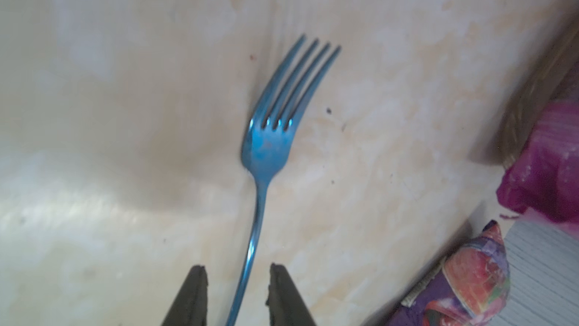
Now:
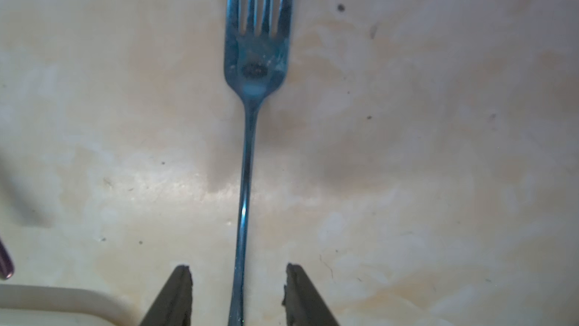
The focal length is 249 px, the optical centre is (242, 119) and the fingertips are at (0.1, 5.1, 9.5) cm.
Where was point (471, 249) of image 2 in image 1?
[371, 255]
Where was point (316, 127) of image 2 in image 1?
[300, 191]
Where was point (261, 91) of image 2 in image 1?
[270, 169]
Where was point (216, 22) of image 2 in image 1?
[242, 115]
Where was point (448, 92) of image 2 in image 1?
[375, 162]
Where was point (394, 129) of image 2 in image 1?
[345, 187]
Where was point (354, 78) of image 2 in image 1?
[328, 157]
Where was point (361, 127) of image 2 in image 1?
[326, 188]
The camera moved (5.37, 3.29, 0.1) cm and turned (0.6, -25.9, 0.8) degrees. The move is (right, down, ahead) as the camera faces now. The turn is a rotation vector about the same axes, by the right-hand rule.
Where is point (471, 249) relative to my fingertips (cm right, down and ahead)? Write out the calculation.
In image 1: (371, 255)
Lens distortion: small
Corrected for the turn = (371, 255) rotated by (-0.6, 25.9, -0.8) degrees = (582, 323)
Shift in x = 582 - 471 = 111 px
Pixels from centre = 582 - 242 = 340 px
Depth = (focal length * move right - pixels from centre * move ahead) / shift = (249 * 5.37 - 340 * 0.1) / 111 = (1337.13 - 34) / 111 = 1303.13 / 111 = 11.7 cm
Right of the camera: about 10.8 cm
Down from the camera: about 5.8 cm
From the fingertips = (right, down, depth) - fingertips = (10.8, 5.8, 11.7) - (0.1, 5.1, 9.5) = (10.7, 0.7, 2.2) cm
Would the fingertips close on that exact spot? no
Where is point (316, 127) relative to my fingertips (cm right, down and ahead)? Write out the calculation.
In image 1: (300, 191)
Lens distortion: small
Corrected for the turn = (300, 191) rotated by (-0.6, 25.9, -0.8) degrees = (446, 211)
Shift in x = 446 - 316 = 130 px
Pixels from centre = 446 - 242 = 204 px
Depth = (focal length * move right - pixels from centre * move ahead) / shift = (249 * 5.37 - 204 * 0.1) / 130 = (1337.13 - 20.4) / 130 = 1316.73 / 130 = 10.1 cm
Right of the camera = (x - centre x) * depth / focal length = (316 - 242) * 10.1 / 249 = 3.0 cm
Down from the camera = (y - centre y) * depth / focal length = (127 - 119) * 10.1 / 249 = 0.3 cm
From the fingertips = (right, down, depth) - fingertips = (3.0, 0.3, 10.1) - (0.1, 5.1, 9.5) = (2.9, -4.8, 0.6) cm
Would the fingertips close on that exact spot? no
